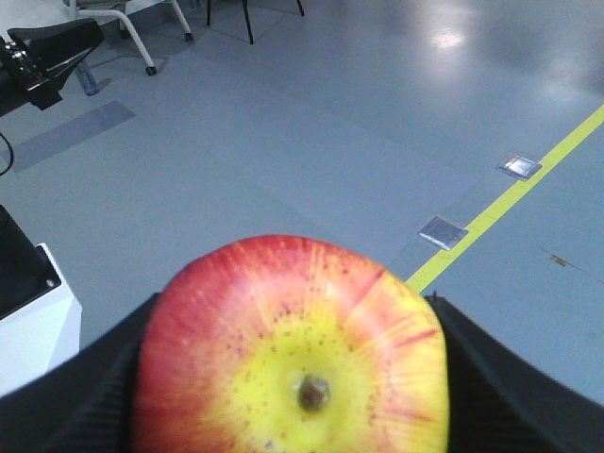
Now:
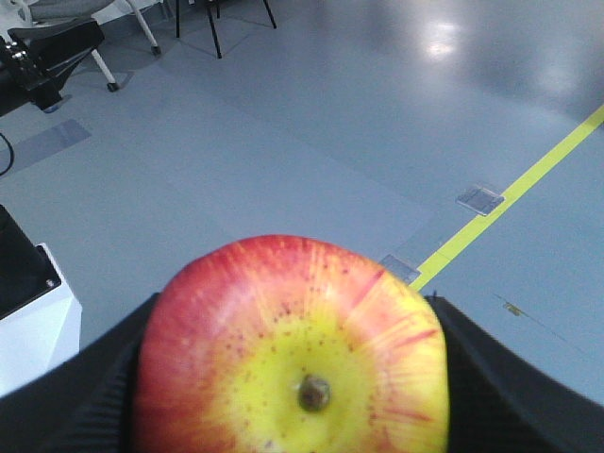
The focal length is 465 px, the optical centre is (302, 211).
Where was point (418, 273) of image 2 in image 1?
[466, 231]
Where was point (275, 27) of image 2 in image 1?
[302, 15]
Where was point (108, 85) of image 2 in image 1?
[146, 69]
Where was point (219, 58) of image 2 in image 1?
[251, 43]
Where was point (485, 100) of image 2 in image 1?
[515, 78]
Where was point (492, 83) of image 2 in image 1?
[520, 63]
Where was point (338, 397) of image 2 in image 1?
moved
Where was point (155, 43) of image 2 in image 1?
[188, 30]
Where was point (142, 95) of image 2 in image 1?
[179, 79]
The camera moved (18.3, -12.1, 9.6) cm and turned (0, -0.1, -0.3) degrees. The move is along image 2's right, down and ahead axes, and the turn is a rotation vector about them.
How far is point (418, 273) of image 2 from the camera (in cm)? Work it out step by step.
Match in image 1: (466, 231)
Lens distortion: small
Corrected for the turn = (466, 231) rotated by (0, 0.1, 0.3) degrees = (467, 232)
Parallax in x = 467 - 418 = 49 px
Pixels from centre = 467 - 302 = 165 px
Depth = (focal length × move right - pixels from centre × move ahead) / parallax = (465 × 18.3 - 165 × 9.6) / 49 = (8509.5 - 1584) / 49 = 6925.5 / 49 = 141.3 cm
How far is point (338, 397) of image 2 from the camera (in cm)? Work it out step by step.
Match in image 1: it moved, so can't triangulate
Estimated depth ≈ 9.1 cm
